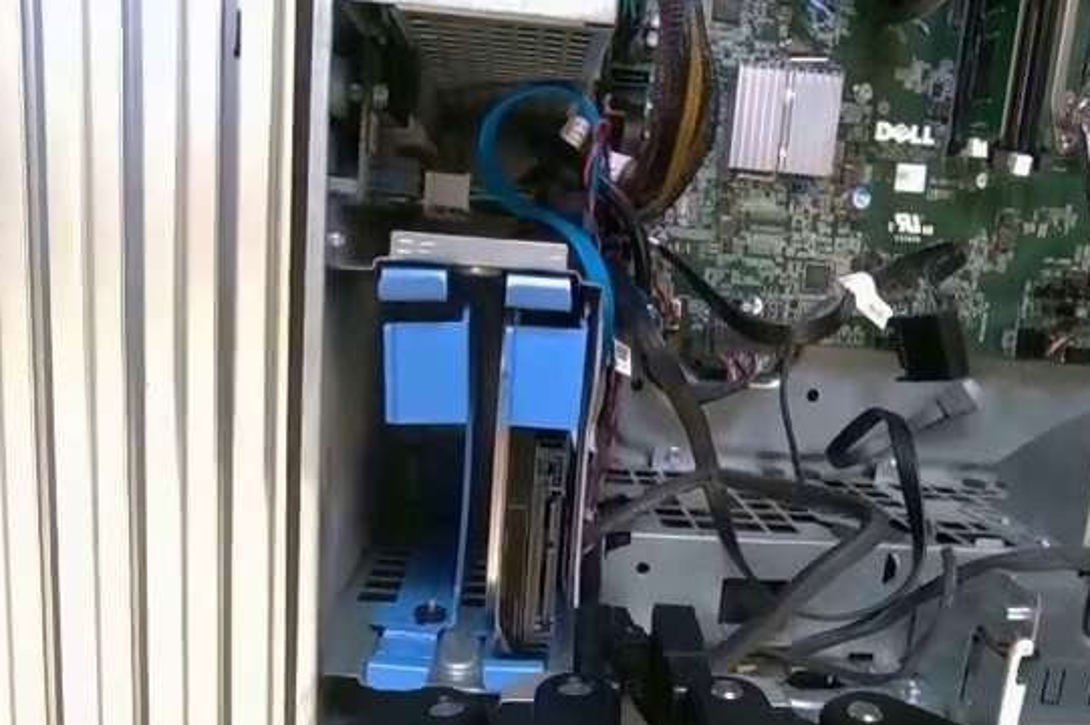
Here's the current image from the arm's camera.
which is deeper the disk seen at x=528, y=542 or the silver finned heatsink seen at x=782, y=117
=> silver finned heatsink
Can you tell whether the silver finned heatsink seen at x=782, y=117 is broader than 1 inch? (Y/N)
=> Y
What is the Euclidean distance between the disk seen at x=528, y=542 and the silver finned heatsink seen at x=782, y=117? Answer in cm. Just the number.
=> 20.8
